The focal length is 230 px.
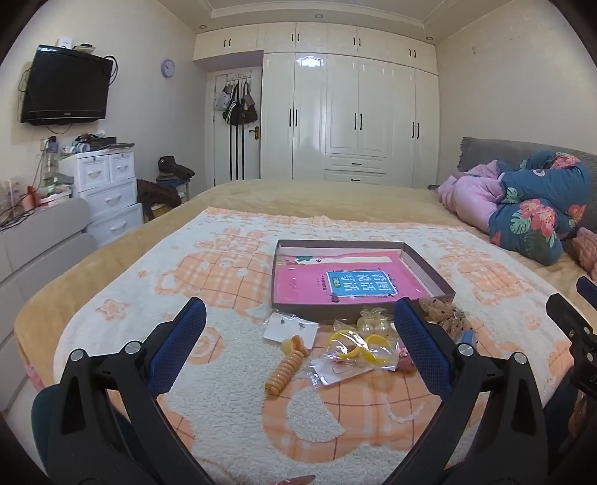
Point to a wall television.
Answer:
(65, 87)

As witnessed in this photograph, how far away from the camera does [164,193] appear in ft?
5.013

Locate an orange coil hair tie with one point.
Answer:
(285,367)

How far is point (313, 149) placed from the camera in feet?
8.790

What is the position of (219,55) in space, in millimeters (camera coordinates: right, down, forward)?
(-1046, -2409, 2201)

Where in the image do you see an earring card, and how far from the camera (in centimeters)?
(289, 327), 27.9 centimeters

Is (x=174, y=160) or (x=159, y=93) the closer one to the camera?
(x=159, y=93)

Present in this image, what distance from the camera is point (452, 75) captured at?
1.850m

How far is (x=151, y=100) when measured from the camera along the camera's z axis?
5.506 ft

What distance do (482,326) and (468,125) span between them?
8.747 ft

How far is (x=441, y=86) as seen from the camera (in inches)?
85.90

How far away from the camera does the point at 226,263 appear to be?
0.460 meters

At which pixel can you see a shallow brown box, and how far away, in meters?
(428, 267), 0.408 meters

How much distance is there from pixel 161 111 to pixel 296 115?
1597 millimetres

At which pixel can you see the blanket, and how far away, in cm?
(231,421), 16.1 cm

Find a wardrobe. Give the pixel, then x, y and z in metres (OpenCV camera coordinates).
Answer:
(346,115), at (0.597, -1.498, 2.506)

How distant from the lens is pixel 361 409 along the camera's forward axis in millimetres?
176

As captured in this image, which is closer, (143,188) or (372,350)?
(372,350)

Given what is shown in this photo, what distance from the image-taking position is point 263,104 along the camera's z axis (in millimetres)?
2482

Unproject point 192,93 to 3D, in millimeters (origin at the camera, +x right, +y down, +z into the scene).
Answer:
(-1444, -1968, 2455)

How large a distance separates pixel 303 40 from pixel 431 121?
198.6 centimetres

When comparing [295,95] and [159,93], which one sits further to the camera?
[295,95]

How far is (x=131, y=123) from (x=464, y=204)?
253.2 cm
